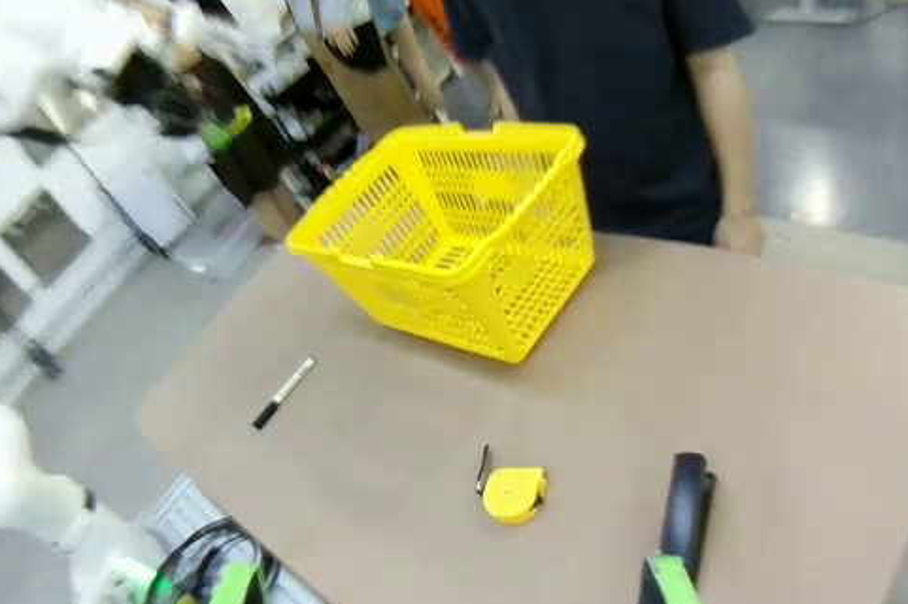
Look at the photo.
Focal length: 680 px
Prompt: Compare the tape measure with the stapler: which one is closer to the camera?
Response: the stapler

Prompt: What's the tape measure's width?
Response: 6.3 cm

